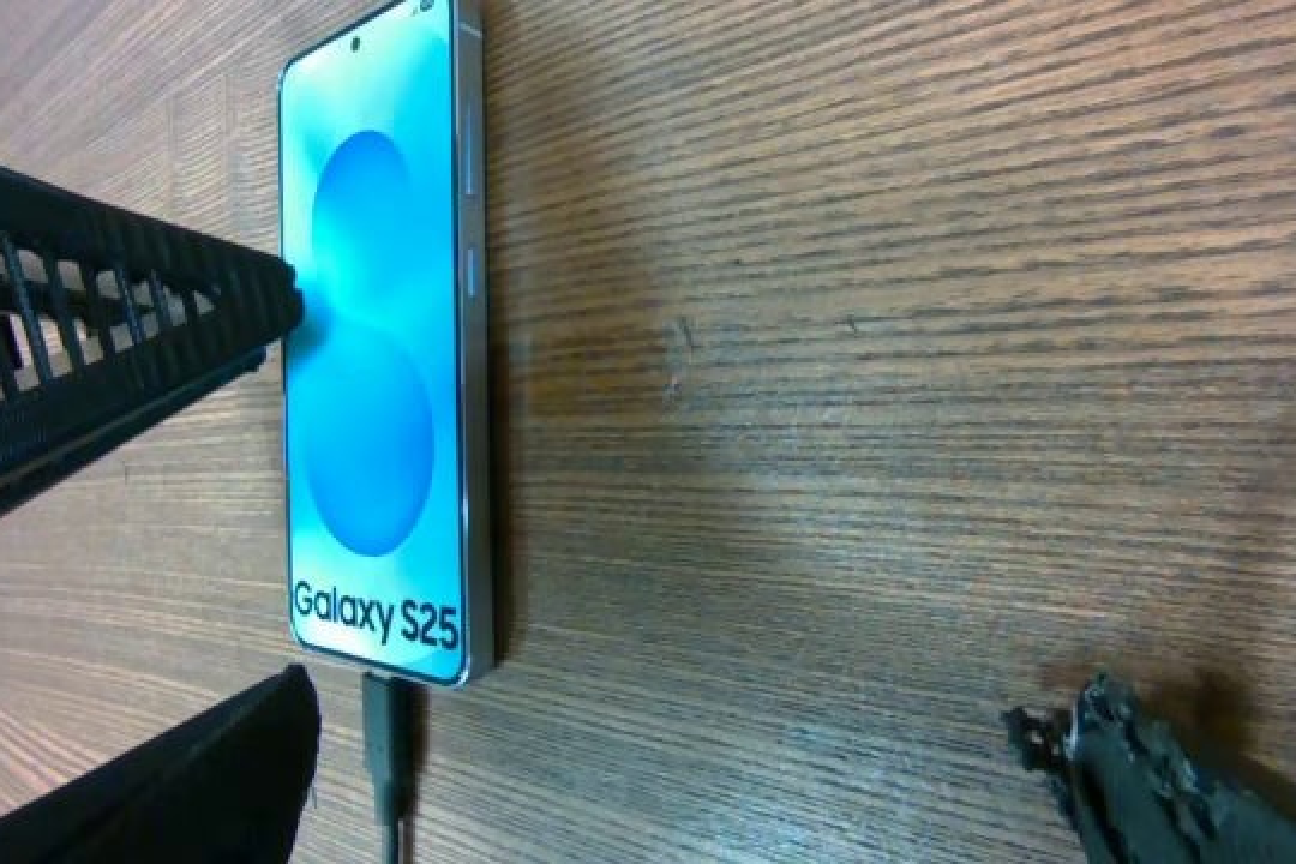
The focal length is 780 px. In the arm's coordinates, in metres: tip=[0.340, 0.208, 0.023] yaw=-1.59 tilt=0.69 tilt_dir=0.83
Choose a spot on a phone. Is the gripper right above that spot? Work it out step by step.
Phone: pixel (382, 236)
Where the gripper would land: (809, 649)
Gap right in the picture ≈ -0.093 m
Gap up in the picture ≈ 0.076 m
Picture right, in the arm's axes = (cos(yaw), sin(yaw)) = (cos(-1.59), sin(-1.59)) = (-0.019, -1.000)
Picture up, in the arm's axes = (-sin(yaw), cos(yaw)) = (1.000, -0.019)
Move = gap right * picture right + gap up * picture up = -0.093 * (-0.019, -1.000) + 0.076 * (1.000, -0.019) = (0.078, 0.092) m
Goal = tip + move = (0.340, 0.208) + (0.078, 0.092) = (0.418, 0.300) m
Distance to move = sqrt(0.078^2 + 0.092^2) = 0.121 m
Lined up (within 0.02 m)? 0.121 >= 0.02, so no
